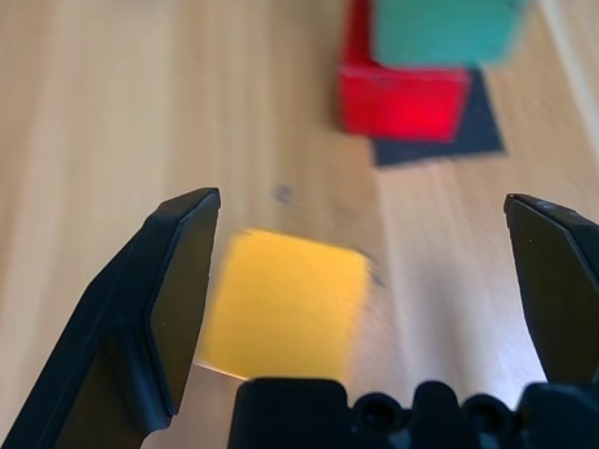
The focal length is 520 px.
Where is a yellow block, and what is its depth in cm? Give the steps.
Position in the image: (287, 303)
Endpoints: (215, 294), (355, 329)
Span in the image = √((355 − 215)² + (329 − 294)²) = 144 px
Physical span ≈ 3.9 cm
Depth = focal length × physical span / span in the image = 520 × 3.9 / 144 = 14.1 cm
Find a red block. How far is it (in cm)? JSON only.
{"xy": [387, 103], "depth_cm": 18.0}
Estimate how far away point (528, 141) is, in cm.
19.6
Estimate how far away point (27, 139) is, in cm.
21.7
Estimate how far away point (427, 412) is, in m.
0.062
